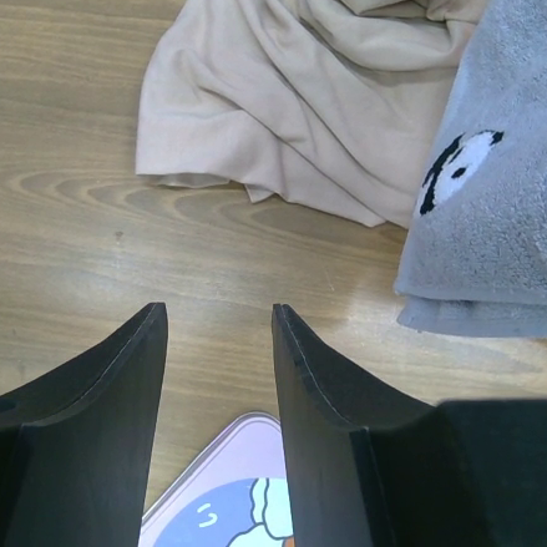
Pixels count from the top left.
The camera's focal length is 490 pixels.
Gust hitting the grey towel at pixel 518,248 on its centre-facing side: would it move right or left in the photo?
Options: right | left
right
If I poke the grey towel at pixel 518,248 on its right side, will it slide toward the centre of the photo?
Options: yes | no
yes
